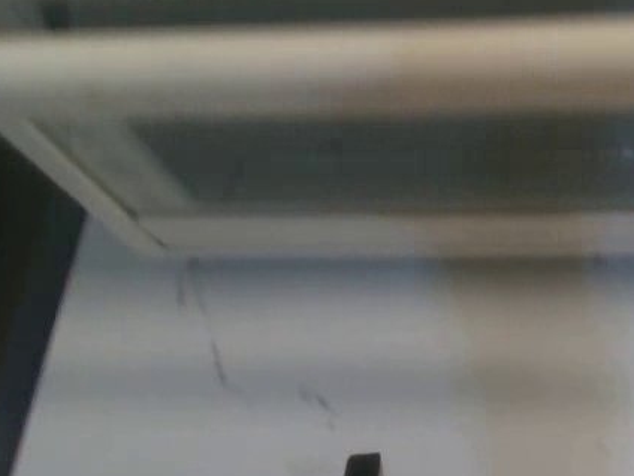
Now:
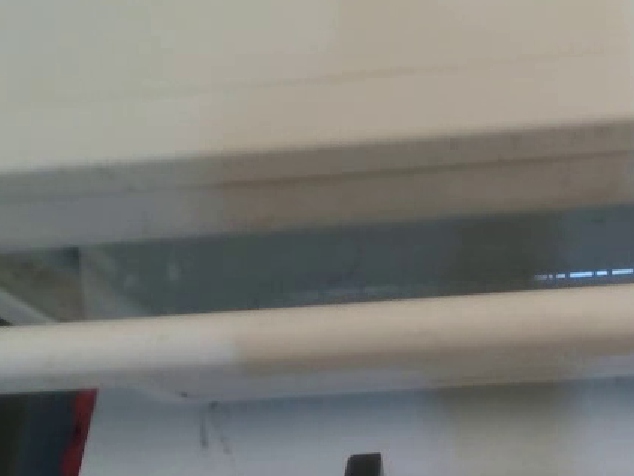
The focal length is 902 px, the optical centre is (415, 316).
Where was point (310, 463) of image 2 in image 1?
[284, 327]
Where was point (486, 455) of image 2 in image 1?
[460, 329]
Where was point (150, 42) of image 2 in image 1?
out of view
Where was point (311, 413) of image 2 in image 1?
[289, 280]
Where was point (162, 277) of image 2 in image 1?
hidden
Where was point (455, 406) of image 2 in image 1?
[432, 280]
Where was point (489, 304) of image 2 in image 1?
[437, 40]
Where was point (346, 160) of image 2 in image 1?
out of view
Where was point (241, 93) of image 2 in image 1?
out of view
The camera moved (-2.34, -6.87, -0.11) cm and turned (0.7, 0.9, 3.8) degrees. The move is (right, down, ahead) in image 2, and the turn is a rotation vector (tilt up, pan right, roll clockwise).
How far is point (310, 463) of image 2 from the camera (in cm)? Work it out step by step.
In image 1: (284, 327)
Lens distortion: small
Corrected for the turn = (284, 327) rotated by (-0.7, -0.9, -3.8) degrees = (271, 347)
Parallax in y = 347 − 463 = -116 px
Pixels from centre = 347 − 316 = 31 px
Depth = (focal length × move down − pixels from centre × move ahead) ÷ parallax = (902 × (-6.87) − 31 × (-0.11)) ÷ (-116) = (-6196.74 − (-3.41)) ÷ (-116) = -6193.33 ÷ (-116) = 53.4 cm
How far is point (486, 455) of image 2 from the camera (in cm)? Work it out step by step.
In image 1: (460, 329)
Lens distortion: small
Corrected for the turn = (460, 329) rotated by (-0.7, -0.9, -3.8) degrees = (447, 337)
Parallax in y = 337 − 455 = -118 px
Pixels from centre = 337 − 316 = 21 px
Depth = (focal length × move down − pixels from centre × move ahead) ÷ parallax = (902 × (-6.87) − 21 × (-0.11)) ÷ (-118) = (-6196.74 − (-2.31)) ÷ (-118) = -6194.43 ÷ (-118) = 52.5 cm
